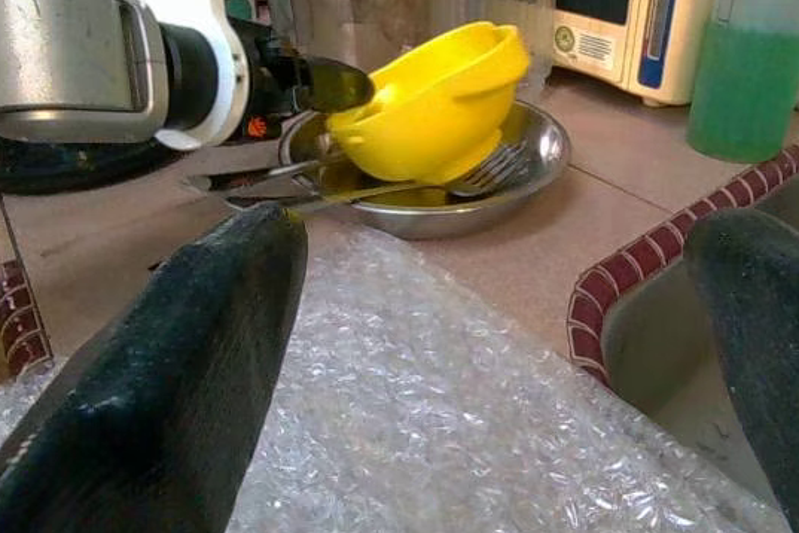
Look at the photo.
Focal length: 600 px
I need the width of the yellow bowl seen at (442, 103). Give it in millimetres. 104
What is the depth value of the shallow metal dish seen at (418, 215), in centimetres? 28.3
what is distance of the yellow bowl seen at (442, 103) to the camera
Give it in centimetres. 28.4
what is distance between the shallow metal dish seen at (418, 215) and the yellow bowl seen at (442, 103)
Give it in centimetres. 5.4
